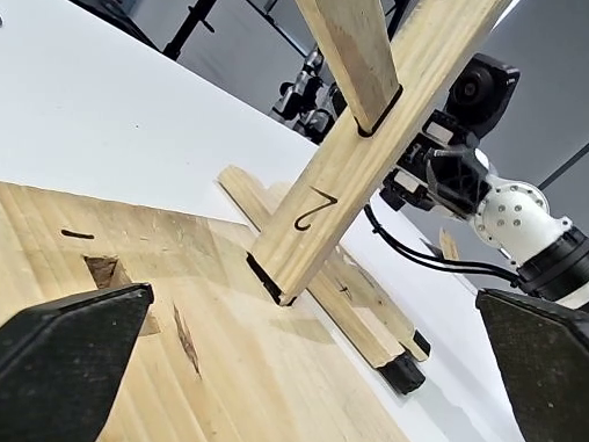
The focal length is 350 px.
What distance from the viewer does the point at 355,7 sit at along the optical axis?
14.8 cm

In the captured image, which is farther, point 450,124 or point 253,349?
point 450,124

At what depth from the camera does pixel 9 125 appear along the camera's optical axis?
204 mm

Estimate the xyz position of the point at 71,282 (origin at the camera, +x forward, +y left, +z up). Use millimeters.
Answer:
(120, 72, -21)

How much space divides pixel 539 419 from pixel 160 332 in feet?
0.381

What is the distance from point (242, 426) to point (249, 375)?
0.075ft

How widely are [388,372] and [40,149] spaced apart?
0.262m

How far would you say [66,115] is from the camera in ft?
0.825

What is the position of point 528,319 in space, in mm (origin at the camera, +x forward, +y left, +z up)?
(69, -50, -21)

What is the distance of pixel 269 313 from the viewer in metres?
0.179

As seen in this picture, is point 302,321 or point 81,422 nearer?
point 81,422

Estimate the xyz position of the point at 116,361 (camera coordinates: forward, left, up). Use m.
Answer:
(0.080, 0.040, -0.032)

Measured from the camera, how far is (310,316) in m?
0.206

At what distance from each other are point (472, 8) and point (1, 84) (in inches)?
10.52

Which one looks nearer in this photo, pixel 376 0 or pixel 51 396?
pixel 51 396

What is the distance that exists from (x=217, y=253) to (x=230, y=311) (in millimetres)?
40

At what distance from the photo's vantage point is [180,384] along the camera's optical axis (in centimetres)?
11.5

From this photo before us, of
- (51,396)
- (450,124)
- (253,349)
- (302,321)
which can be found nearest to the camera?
(51,396)

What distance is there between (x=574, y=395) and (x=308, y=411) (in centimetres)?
11.2

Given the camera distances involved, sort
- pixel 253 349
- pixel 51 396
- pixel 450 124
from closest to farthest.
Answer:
pixel 51 396 → pixel 253 349 → pixel 450 124

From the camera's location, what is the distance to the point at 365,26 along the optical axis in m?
0.156

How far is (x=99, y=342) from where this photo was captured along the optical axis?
7.5cm

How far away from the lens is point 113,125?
28.4cm
